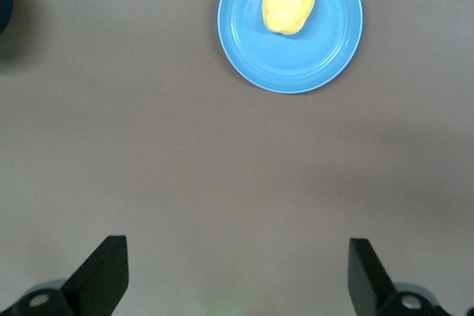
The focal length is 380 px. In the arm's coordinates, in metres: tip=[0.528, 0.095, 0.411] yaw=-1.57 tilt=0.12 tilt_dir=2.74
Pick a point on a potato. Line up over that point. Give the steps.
Potato: pixel (289, 0)
Where the gripper would land: (269, 87)
Error right in the picture: about 0.027 m
Error up in the picture: about 0.121 m
Picture right, in the arm's axes = (cos(yaw), sin(yaw)) = (cos(-1.57), sin(-1.57)) = (0.001, -1.000)
Picture up, in the arm's axes = (-sin(yaw), cos(yaw)) = (1.000, 0.001)
Move = error right * picture right + error up * picture up = 0.027 * (0.001, -1.000) + 0.121 * (1.000, 0.001) = (0.121, -0.027) m
Target = tip + move = (0.528, 0.095) + (0.121, -0.027) = (0.649, 0.068) m
Distance to move = sqrt(0.121^2 + (-0.027)^2) = 0.124 m
Lined up before the move (within 0.02 m)? 0.124 >= 0.02, so no
